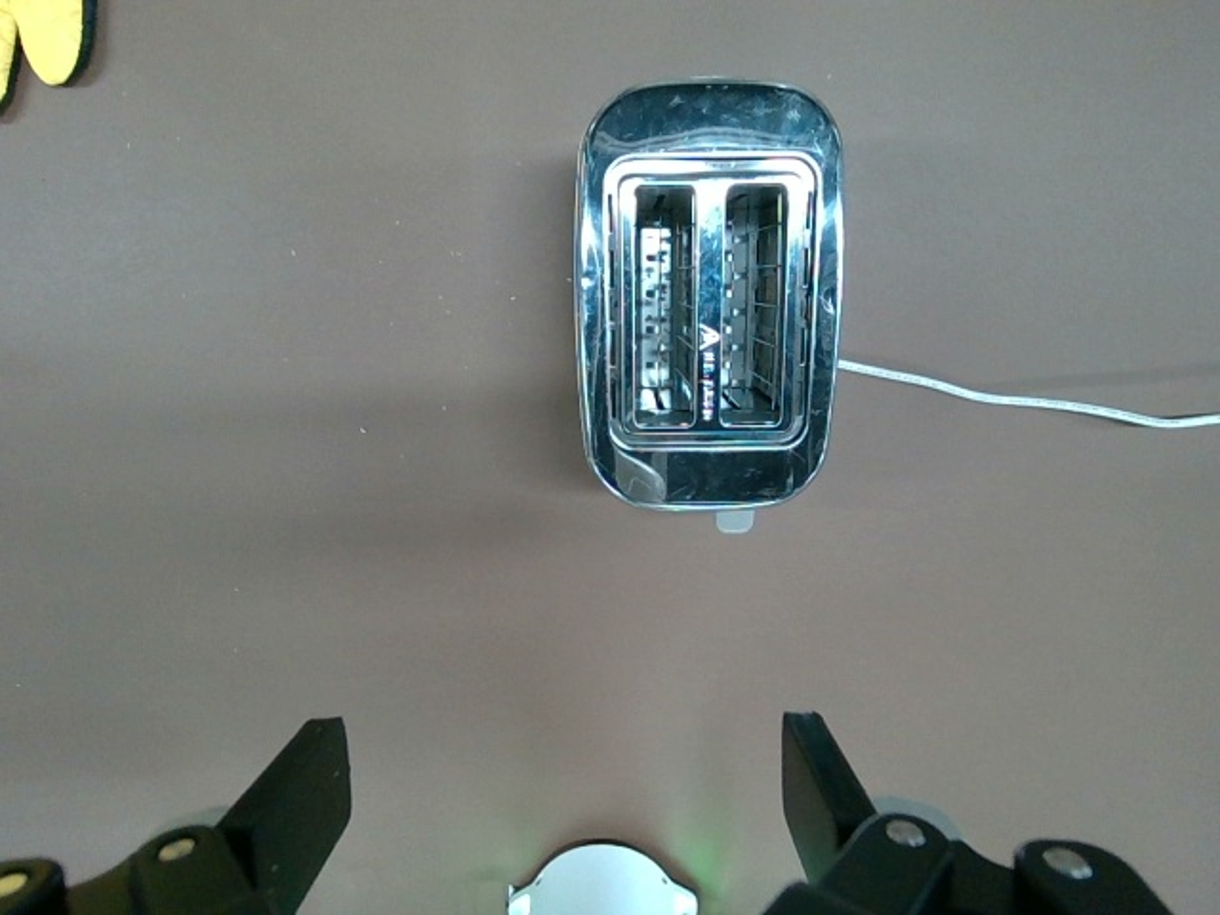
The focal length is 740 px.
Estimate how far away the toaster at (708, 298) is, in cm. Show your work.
Real size: about 24.0 cm
Endpoints: (708, 82), (708, 508)
Size in pixels = 508 - 82 = 426 px
Distance from the camera = focal length * real size / size in pixels = 740 * 24.0 / 426 = 41.7 cm
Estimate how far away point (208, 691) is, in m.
0.681
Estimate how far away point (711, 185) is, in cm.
40.8
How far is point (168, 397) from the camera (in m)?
0.618
